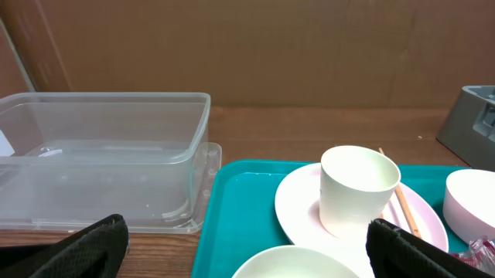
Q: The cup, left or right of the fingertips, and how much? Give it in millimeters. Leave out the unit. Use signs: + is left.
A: -99
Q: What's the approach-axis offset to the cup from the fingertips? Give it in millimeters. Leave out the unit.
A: 113
